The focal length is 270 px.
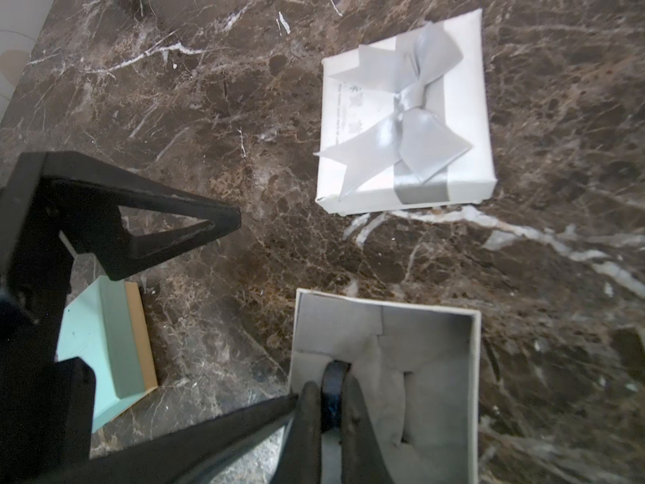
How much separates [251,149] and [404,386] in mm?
169

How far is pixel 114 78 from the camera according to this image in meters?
0.301

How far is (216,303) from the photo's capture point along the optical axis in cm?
18.1

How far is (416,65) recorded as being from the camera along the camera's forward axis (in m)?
0.111

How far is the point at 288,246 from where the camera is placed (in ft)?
0.550

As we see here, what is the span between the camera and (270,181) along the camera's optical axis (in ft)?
0.603

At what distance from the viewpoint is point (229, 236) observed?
0.188 m

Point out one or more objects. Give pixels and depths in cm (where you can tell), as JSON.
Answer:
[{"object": "dark ring", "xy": [334, 371]}, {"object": "larger white box", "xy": [402, 113], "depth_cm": 11.1}, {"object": "mint box", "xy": [104, 335], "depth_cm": 17.5}]

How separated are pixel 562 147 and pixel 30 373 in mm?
227

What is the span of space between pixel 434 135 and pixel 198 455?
0.123 metres

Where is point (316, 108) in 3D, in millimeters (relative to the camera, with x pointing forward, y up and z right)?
(181, 83, -4)

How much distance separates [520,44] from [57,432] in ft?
0.835

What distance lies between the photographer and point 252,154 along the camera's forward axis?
0.643ft

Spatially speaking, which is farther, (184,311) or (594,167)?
(184,311)

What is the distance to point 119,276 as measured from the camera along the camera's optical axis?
158 mm

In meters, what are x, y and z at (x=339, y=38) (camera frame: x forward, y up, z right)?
(0.186, 0.131, 0.012)

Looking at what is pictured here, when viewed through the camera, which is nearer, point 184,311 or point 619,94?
point 619,94

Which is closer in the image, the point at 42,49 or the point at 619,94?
the point at 619,94
